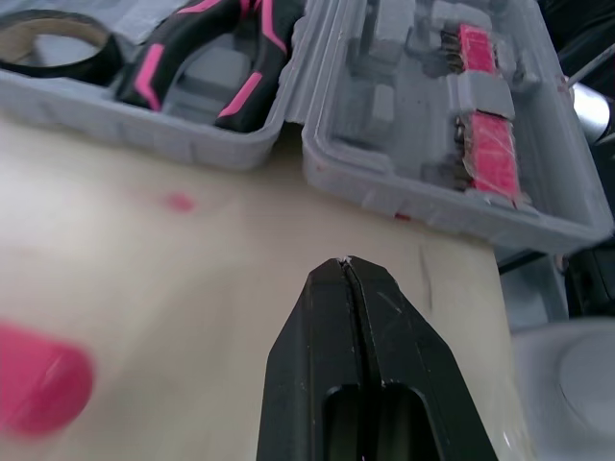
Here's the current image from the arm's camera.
[INFO] the spot at pixel (x=218, y=60) observed depth: 16 centimetres
[INFO] camera distance the spot at pixel (x=402, y=168) minus the spot at pixel (x=83, y=234): 3 centimetres
[INFO] viewer distance to the open tool case located at (x=424, y=125): 16 centimetres
